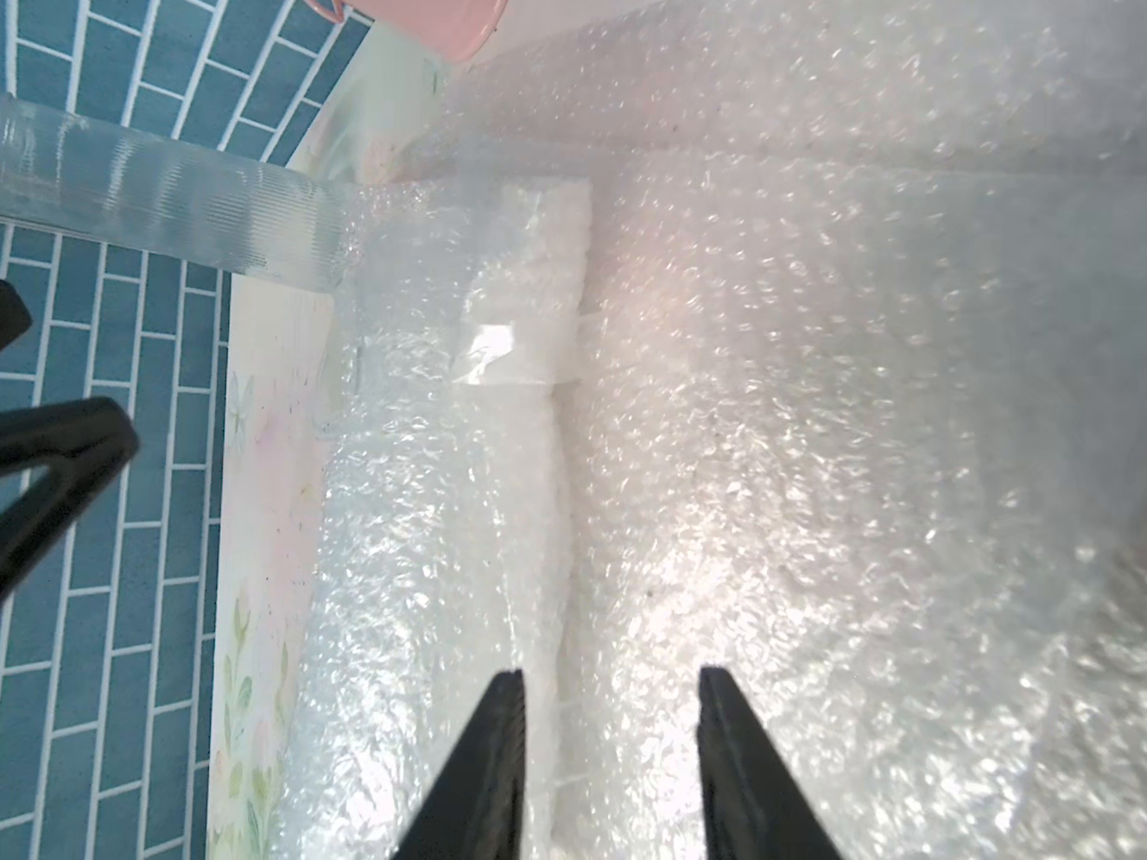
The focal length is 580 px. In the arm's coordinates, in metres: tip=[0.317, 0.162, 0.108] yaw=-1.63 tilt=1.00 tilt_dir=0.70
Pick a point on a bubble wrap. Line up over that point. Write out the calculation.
Bubble wrap: at (446, 516)
Where the gripper would land: (852, 612)
Offset right in the picture: about -0.112 m
Offset up in the picture: about 0.019 m
Picture right, in the arm's axes = (cos(yaw), sin(yaw)) = (cos(-1.63), sin(-1.63)) = (-0.059, -0.998)
Picture up, in the arm's axes = (-sin(yaw), cos(yaw)) = (0.998, -0.059)
Move = offset right * picture right + offset up * picture up = -0.112 * (-0.059, -0.998) + 0.019 * (0.998, -0.059) = (0.026, 0.111) m
Target = tip + move = (0.317, 0.162) + (0.026, 0.111) = (0.343, 0.273) m
Distance to move = sqrt(0.026^2 + 0.111^2) = 0.114 m
Already lined up (within 0.02 m)? 0.114 >= 0.02, so no
